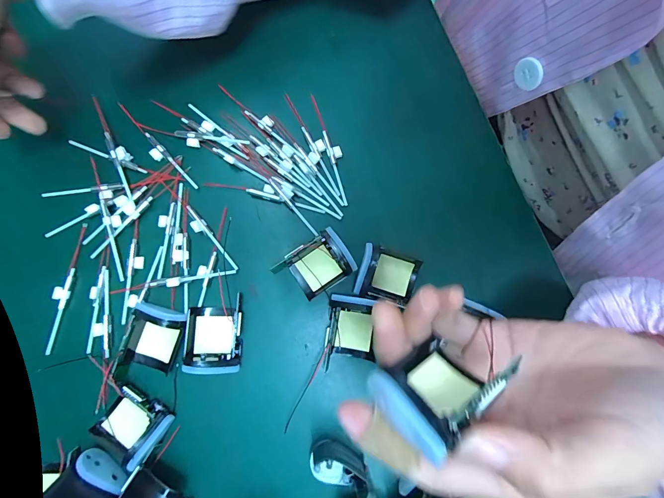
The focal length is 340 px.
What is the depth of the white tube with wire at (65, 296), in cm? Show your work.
Edges: (87, 224), (45, 354)
Real size ≈ 9.6 cm
Size in the image = sqrt((87 - 45)^2 + (354 - 224)^2) = 137 px
Depth = focal length * real size / size in the image = 340 * 9.6 / 137 = 23.8 cm
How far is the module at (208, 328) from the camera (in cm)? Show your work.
Edges: (237, 293), (236, 372)
Real size ≈ 5.3 cm
Size in the image = sqrt((237 - 236)^2 + (372 - 293)^2) = 79 px
Depth = focal length * real size / size in the image = 340 * 5.3 / 79 = 22.8 cm
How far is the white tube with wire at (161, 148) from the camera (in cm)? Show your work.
Edges: (118, 104), (197, 189)
Real size ≈ 8.7 cm
Size in the image = sqrt((197 - 118)^2 + (189 - 104)^2) = 116 px
Depth = focal length * real size / size in the image = 340 * 8.7 / 116 = 25.5 cm
